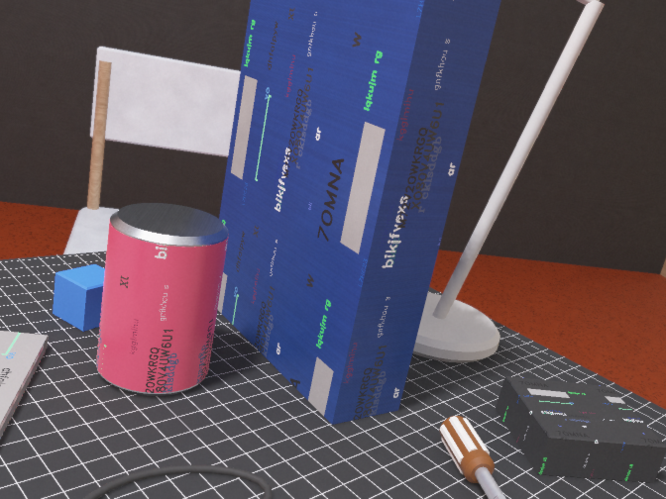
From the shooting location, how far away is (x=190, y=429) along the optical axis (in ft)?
1.39

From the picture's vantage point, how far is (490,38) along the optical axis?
0.41m

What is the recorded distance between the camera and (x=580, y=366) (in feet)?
2.03

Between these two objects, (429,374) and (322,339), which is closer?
(322,339)

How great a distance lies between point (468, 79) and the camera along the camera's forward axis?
0.41 metres

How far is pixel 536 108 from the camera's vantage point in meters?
0.54

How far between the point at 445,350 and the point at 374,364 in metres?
0.13

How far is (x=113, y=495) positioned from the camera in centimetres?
35.7

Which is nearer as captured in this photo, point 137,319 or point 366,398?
point 137,319

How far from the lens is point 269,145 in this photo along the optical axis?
20.15 inches

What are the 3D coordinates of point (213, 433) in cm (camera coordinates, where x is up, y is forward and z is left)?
(-11.2, 42.4, 7.3)

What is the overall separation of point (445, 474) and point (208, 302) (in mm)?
183

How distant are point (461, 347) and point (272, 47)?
28.2cm

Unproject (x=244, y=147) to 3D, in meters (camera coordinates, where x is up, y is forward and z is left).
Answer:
(0.080, 0.543, 0.069)

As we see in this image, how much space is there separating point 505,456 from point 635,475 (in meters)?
0.09

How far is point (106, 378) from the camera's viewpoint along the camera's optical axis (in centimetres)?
44.9

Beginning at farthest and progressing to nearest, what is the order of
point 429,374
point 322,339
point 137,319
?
point 429,374 → point 322,339 → point 137,319
